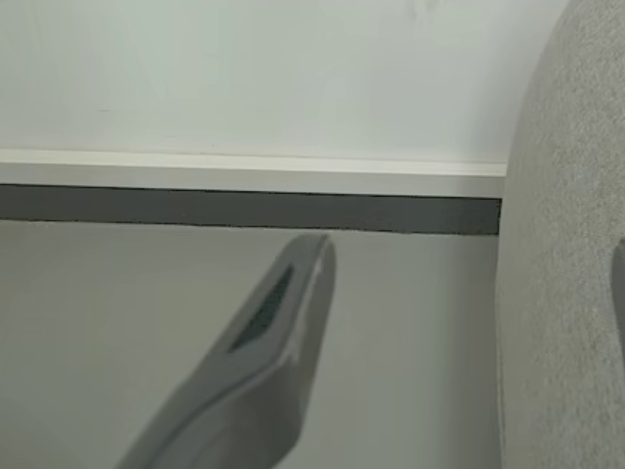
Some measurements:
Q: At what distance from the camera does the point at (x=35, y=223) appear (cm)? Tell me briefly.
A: Roughly 62.1 centimetres from the viewpoint.
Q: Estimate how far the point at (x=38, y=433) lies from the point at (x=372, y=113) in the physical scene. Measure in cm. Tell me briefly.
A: Straight line: 30.0 centimetres.
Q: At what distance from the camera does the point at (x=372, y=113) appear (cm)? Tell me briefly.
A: Close to 52.2 centimetres.
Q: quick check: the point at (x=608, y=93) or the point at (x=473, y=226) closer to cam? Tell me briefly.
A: Pretty sure it's the point at (x=608, y=93).
